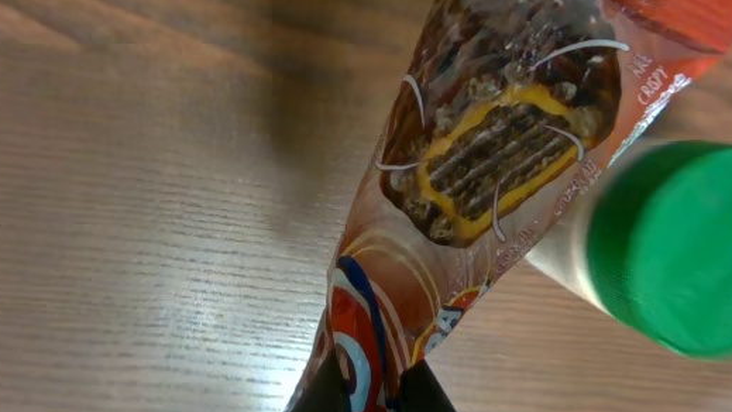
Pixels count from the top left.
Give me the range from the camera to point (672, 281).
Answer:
13.4 cm
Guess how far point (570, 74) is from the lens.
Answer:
7.4 cm
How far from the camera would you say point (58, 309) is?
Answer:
19.2 cm
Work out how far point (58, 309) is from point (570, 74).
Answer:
21.2 cm
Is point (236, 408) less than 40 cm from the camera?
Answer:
Yes
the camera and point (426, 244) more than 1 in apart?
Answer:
Yes
